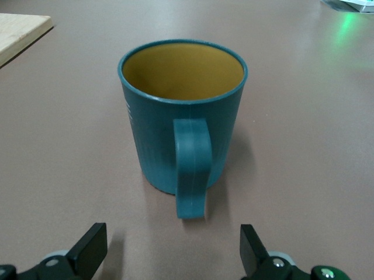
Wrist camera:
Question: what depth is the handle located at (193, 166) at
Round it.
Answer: It's roughly 11 centimetres from the lens.

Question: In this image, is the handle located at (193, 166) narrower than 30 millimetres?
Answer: Yes.

